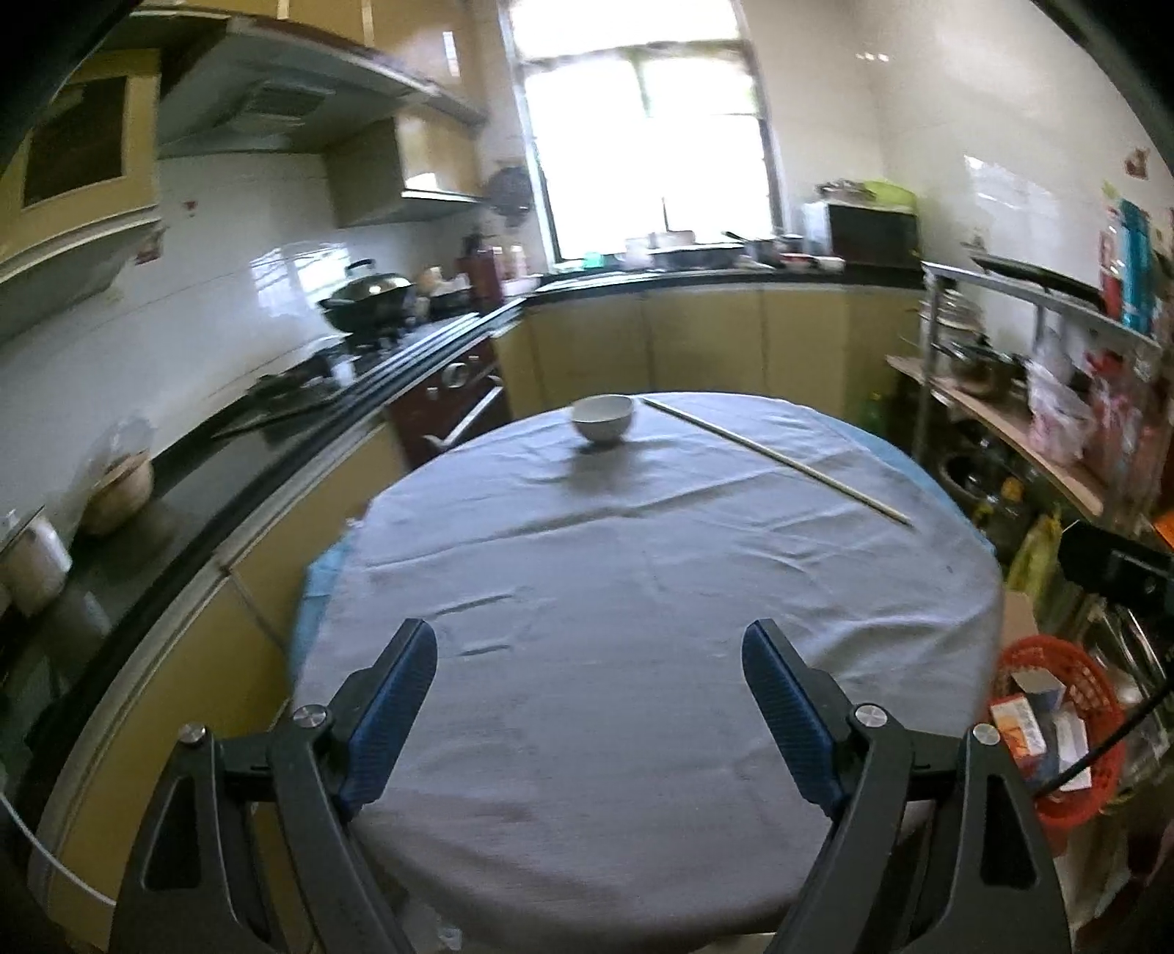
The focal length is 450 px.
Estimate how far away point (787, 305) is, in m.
1.36
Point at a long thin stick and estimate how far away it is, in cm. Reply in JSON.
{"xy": [777, 458], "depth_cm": 60.6}
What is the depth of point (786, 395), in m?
1.54
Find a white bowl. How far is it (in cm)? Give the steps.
Position in the image: (602, 418)
Opposite edges: (570, 420), (632, 420)
Apparent size = 632 - 570 = 62 px
Physical size: about 10.2 cm
Distance from the camera = focal length * physical size / apparent size = 450 * 10.2 / 62 = 74.0 cm
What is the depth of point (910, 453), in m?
1.29
